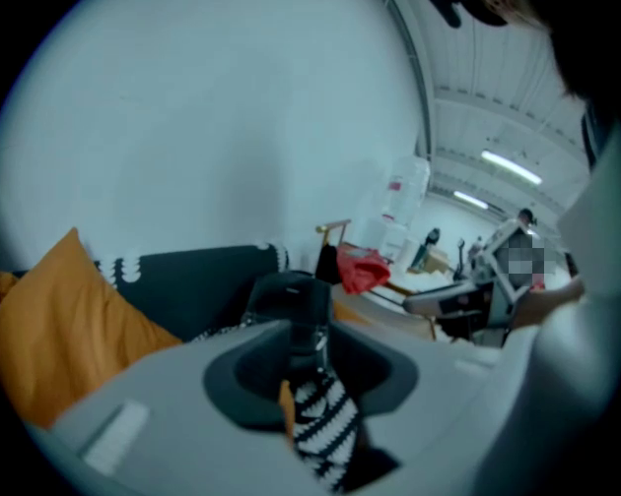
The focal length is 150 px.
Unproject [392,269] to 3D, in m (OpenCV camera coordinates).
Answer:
(0.319, 0.082, 0.530)

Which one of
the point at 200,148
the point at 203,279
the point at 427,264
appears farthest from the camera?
the point at 427,264

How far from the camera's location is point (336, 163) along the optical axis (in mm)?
639

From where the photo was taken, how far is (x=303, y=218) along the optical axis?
0.630 m

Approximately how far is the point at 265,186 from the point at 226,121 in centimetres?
21.9

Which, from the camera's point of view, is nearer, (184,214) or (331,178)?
(184,214)

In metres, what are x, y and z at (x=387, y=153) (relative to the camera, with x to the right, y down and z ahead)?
(0.623, -0.769, 1.001)

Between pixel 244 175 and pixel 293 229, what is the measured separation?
29.2 centimetres

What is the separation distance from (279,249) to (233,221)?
19.3 cm

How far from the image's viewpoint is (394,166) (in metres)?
0.855

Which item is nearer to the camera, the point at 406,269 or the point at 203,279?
the point at 203,279

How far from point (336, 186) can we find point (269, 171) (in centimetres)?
38.6

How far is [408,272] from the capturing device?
58.0cm

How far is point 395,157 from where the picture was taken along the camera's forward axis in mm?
1169

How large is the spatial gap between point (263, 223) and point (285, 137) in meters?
0.300

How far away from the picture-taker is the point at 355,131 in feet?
2.077

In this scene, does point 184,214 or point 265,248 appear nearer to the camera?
point 184,214

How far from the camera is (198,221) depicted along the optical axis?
338mm

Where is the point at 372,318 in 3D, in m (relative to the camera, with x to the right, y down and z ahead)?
(0.282, 0.323, 0.614)

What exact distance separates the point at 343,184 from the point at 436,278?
630 mm

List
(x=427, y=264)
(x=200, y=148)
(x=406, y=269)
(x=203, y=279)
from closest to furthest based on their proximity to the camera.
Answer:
(x=200, y=148) → (x=203, y=279) → (x=406, y=269) → (x=427, y=264)

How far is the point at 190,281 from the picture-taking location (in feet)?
1.055

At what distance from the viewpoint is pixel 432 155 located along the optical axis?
2.439m
